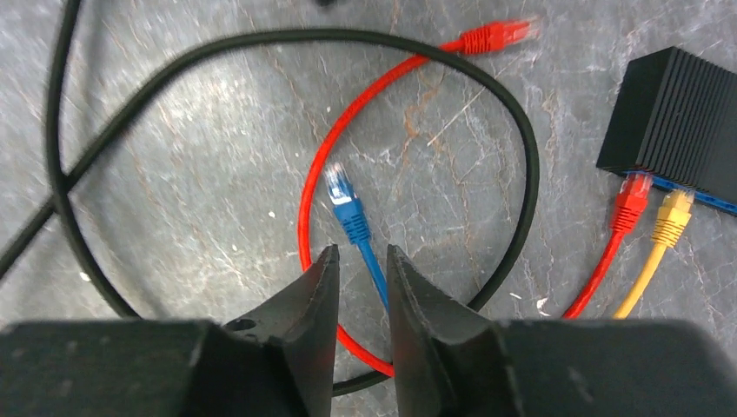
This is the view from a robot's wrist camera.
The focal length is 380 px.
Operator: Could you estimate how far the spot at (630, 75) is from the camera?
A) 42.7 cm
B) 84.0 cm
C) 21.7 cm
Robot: C) 21.7 cm
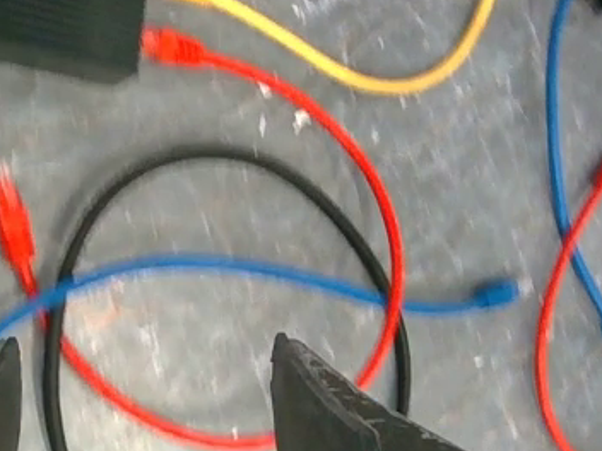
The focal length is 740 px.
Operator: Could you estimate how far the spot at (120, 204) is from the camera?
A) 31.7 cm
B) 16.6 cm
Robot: A) 31.7 cm
